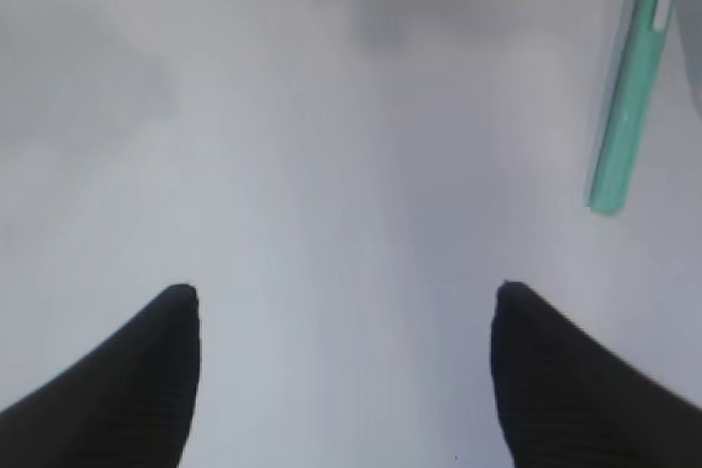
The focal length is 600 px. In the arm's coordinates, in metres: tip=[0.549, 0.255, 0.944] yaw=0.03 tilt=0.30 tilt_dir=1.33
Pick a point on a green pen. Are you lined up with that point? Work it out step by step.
Green pen: pixel (652, 12)
Going straight down, the gripper lands at: (312, 212)
Offset right in the image ~ 0.156 m
Offset up in the image ~ 0.095 m
Image right, in the arm's axes = (cos(yaw), sin(yaw)) = (cos(0.03), sin(0.03)) = (1.000, 0.030)
Image up, in the arm's axes = (-sin(yaw), cos(yaw)) = (-0.030, 1.000)
Move = offset right * image right + offset up * image up = 0.156 * (1.000, 0.030) + 0.095 * (-0.030, 1.000) = (0.153, 0.100) m
Goal = tip + move = (0.549, 0.255) + (0.153, 0.100) = (0.702, 0.355) m
Distance to move = sqrt(0.153**2 + 0.100**2) = 0.183 m
Lined up (within 0.02 m)? 0.183 >= 0.02, so no
